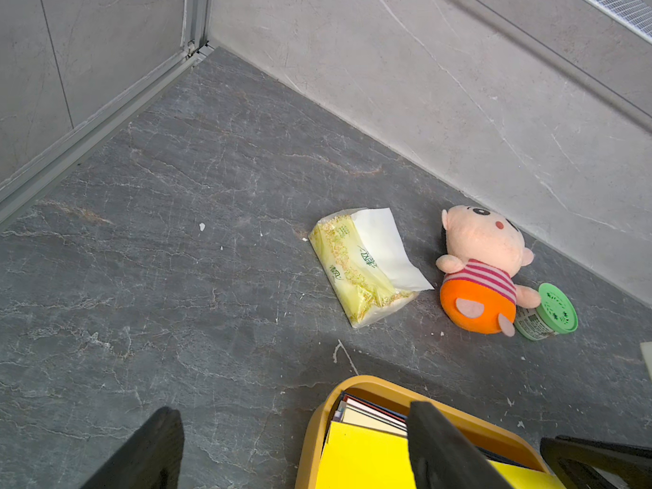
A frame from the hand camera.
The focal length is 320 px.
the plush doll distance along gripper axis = 30.4 cm
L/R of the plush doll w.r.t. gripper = right
